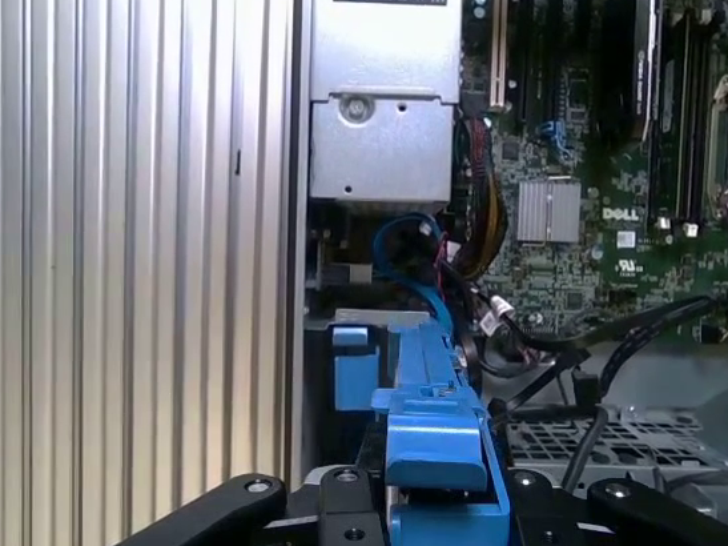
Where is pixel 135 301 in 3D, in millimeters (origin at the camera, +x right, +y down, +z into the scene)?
(-175, 22, 407)

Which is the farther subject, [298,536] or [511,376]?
[511,376]

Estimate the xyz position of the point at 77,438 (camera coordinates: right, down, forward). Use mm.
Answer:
(-224, 130, 415)

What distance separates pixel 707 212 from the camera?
370mm

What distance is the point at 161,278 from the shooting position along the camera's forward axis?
0.406m

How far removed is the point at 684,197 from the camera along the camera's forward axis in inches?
14.08

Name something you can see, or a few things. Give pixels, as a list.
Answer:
- blue cable [381, 248]

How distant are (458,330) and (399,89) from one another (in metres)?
0.134

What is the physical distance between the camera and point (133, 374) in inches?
16.10

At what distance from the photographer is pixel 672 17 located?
34.8 centimetres

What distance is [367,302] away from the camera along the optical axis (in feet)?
0.985

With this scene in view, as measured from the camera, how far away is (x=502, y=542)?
0.100 metres

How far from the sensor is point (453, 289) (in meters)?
0.312

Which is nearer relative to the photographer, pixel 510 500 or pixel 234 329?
pixel 510 500

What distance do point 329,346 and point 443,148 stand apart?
10.6 centimetres

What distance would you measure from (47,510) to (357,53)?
418 millimetres

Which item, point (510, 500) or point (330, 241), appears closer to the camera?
point (510, 500)

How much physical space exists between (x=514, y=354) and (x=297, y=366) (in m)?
0.199
